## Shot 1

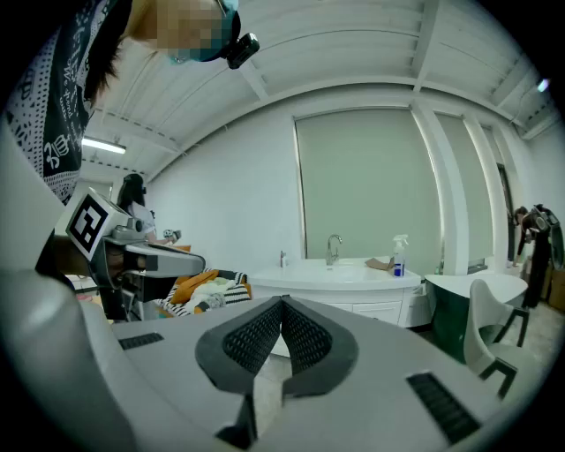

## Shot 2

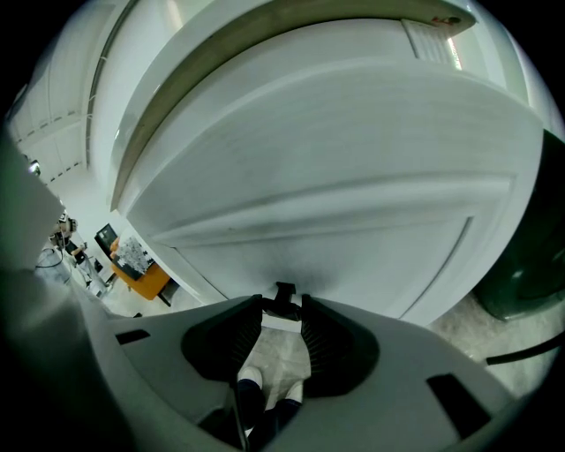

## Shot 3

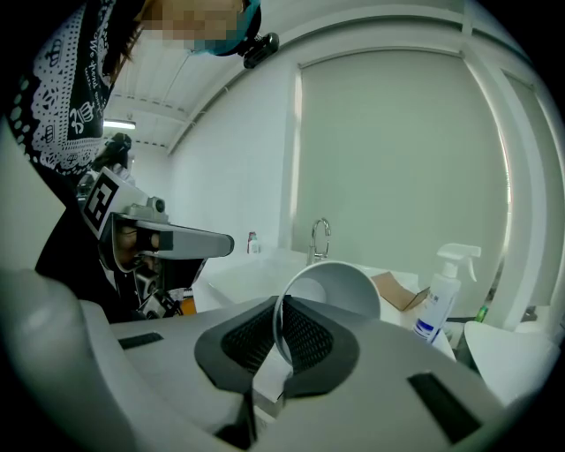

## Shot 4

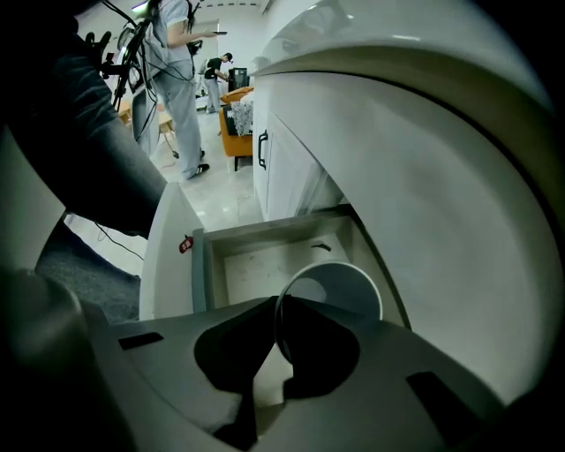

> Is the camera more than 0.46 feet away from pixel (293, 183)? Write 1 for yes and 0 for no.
1
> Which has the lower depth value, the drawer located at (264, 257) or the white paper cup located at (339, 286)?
white paper cup
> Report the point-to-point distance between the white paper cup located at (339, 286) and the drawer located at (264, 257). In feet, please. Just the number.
0.4
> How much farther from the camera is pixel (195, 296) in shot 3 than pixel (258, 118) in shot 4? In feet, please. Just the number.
0.6
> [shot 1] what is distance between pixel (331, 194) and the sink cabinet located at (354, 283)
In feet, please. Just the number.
3.1
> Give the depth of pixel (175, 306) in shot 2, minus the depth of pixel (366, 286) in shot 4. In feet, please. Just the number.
2.0
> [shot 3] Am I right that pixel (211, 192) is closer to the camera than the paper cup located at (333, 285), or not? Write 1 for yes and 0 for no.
0
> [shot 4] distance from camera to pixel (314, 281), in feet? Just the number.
0.4
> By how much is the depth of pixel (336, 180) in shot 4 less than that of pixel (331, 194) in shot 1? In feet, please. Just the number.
3.8
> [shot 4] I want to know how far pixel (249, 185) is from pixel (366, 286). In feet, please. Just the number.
3.4
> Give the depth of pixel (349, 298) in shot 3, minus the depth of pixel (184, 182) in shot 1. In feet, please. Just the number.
-5.8
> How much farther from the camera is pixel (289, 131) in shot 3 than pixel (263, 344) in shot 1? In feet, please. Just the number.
2.4
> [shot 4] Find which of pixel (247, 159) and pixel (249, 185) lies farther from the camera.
pixel (247, 159)
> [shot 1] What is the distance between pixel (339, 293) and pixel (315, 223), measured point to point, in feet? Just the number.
2.6
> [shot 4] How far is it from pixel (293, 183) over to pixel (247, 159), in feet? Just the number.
3.8
